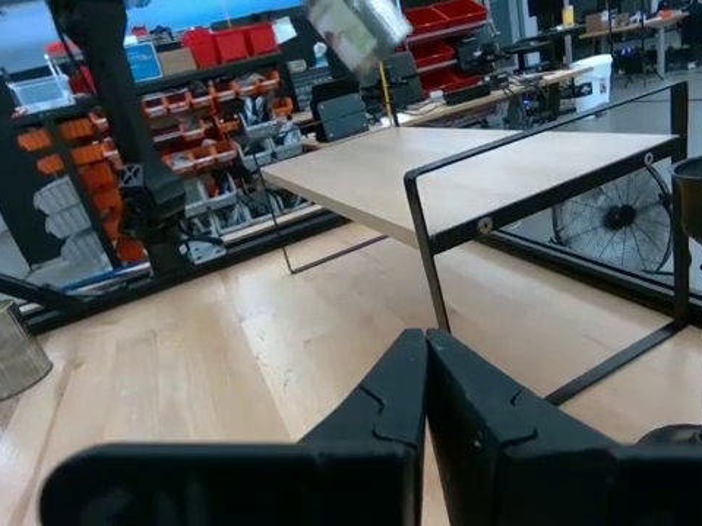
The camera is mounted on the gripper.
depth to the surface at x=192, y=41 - 2.22 m
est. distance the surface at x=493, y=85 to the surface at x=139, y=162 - 2.54 m
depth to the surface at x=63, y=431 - 0.44 m
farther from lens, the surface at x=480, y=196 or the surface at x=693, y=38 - the surface at x=693, y=38
